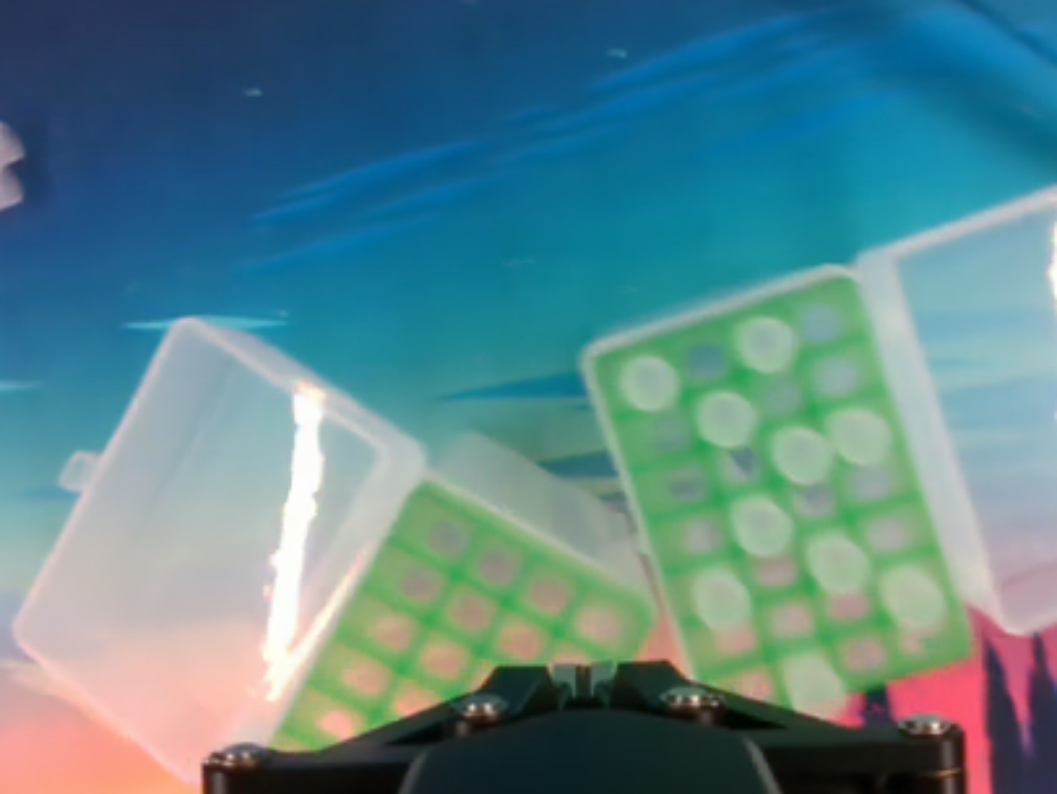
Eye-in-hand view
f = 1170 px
Q: Find the distance between the lid seen at (253, 477) and the camera. No need to be exact.
A: About 49 centimeters
Q: Would you say the dotted-grid holder seen at (738, 391) is wider than 16 centimeters? Write 1 for yes and 0 for no.
A: 0
Q: If you measured the dotted-grid holder seen at (738, 391) with a tape, what would you get along its longest side? No need to be exact.
A: About 12 centimeters
Q: How far from the lid seen at (253, 477) is the dotted-grid holder seen at (738, 391)? No need to be exact.
A: About 23 centimeters
